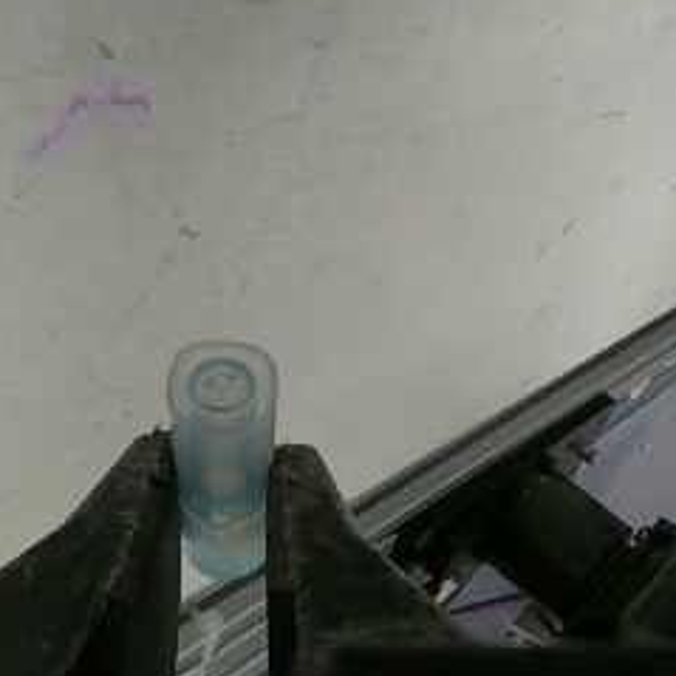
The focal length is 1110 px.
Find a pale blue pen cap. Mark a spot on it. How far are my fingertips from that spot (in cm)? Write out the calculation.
Where the fingertips would meet: at (230, 467), depth ≈ 14.9 cm
Pale blue pen cap: at (224, 386), depth ≈ 12.8 cm
Ahead = object depth − fingertip depth = 12.8 − 14.9 = -2.1 cm
Right of the fingertips ≈ 0.0 cm
Down from the fingertips ≈ -1.2 cm
Total distance = √(ahead² + right² + down²) = √((-2.1)² + 0.0² + (-1.2)²) = 2.4 cm
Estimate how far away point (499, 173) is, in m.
0.34
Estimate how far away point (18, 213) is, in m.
0.20
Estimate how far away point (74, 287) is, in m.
0.22
